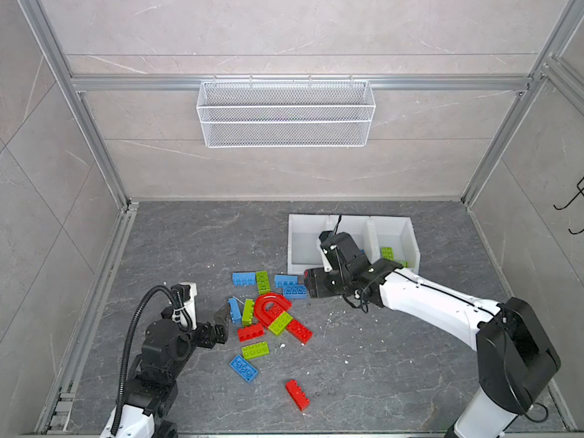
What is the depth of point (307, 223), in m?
1.091
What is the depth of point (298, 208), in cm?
121.5
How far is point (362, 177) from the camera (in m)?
1.202
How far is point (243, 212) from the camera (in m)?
1.203
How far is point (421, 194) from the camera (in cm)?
126.1
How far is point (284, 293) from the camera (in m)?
0.980
